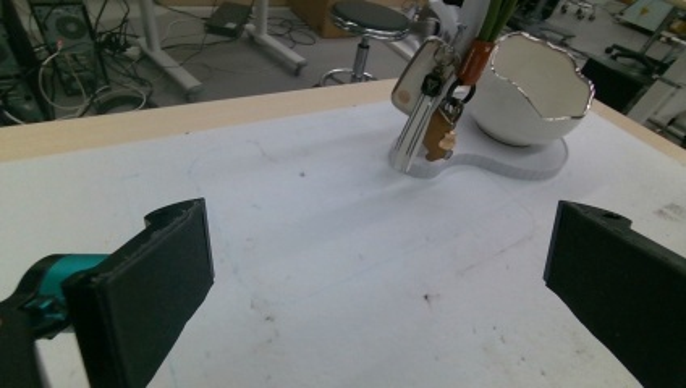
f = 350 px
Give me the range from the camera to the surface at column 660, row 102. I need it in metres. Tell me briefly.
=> About 1.633 m.
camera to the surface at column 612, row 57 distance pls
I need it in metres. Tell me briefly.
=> About 3.118 m.
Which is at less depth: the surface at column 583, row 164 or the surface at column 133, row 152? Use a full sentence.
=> It looks like the surface at column 133, row 152 is nearer.
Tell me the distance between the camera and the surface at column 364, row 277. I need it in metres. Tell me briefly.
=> Roughly 0.264 m from the viewpoint.
